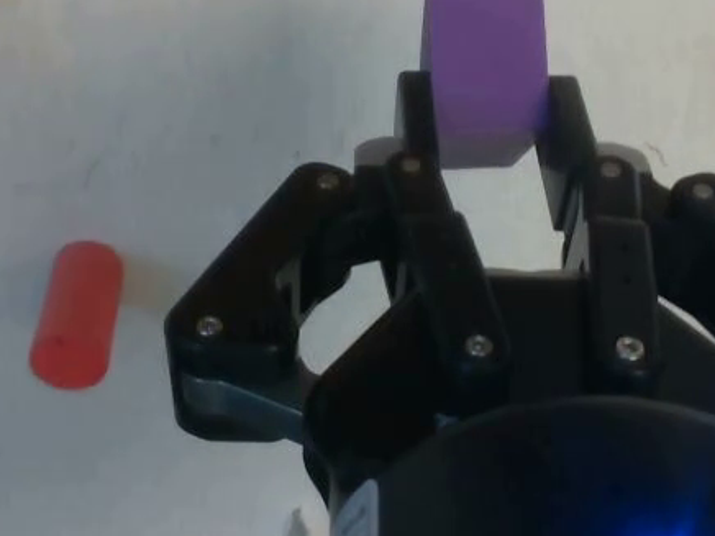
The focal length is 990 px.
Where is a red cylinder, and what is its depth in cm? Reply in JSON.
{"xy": [69, 358], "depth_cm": 37.0}
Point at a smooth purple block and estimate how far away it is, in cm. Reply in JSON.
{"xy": [484, 59], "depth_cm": 21.0}
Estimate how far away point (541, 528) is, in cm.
10.7
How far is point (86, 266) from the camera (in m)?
0.401
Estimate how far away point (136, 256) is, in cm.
42.2
